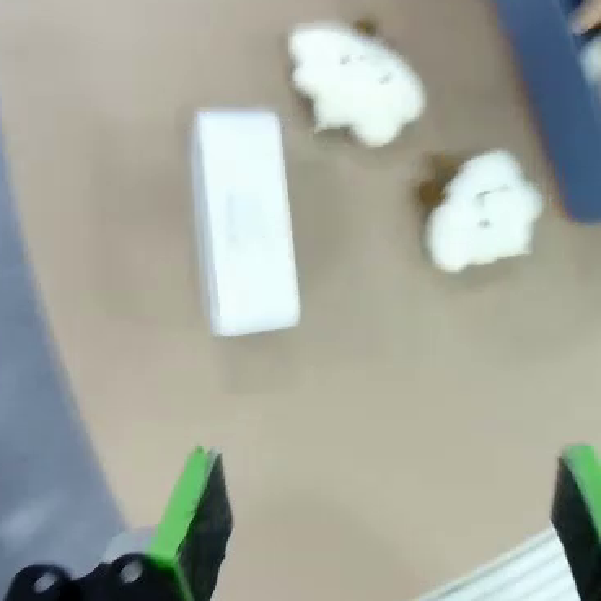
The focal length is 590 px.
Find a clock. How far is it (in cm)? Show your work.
Pixel: (245, 220)
Opposite edges: (230, 109), (255, 332)
Apparent span = √((255 − 230)² + (332 − 109)²) = 224 px
Physical span ≈ 13.4 cm
Distance from the camera = focal length × physical span / apparent span = 590 × 13.4 / 224 = 35.3 cm
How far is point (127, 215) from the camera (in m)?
0.378
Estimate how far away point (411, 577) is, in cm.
43.5
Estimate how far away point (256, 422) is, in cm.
40.3
